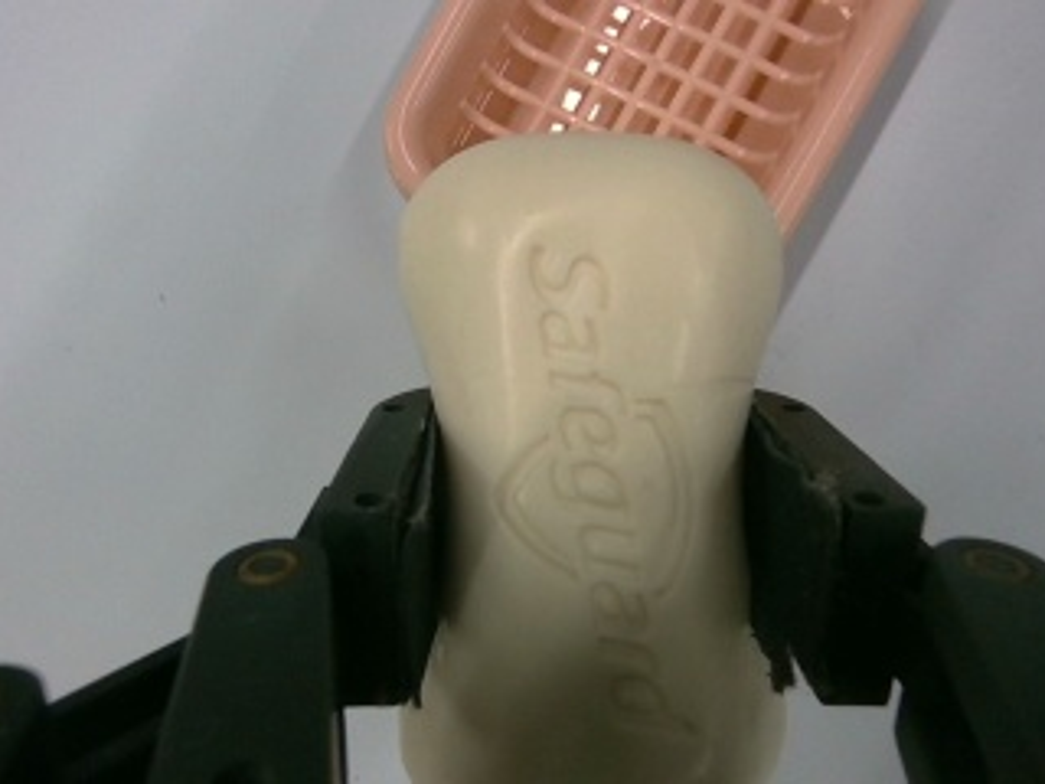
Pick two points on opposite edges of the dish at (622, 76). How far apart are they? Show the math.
Actual size ~ 11.6 cm
Edges: (386, 122), (883, 122)
Size in pixels = 883 - 386 = 497 px
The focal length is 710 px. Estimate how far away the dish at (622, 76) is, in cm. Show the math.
Depth = focal length * actual size / size in pixels = 710 * 11.6 / 497 = 16.6 cm
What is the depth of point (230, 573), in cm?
6.7
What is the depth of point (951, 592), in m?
0.06
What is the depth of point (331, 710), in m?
0.05
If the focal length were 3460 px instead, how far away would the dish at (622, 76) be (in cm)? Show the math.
Depth = focal length * actual size / size in pixels = 3460 * 11.6 / 497 = 80.8 cm
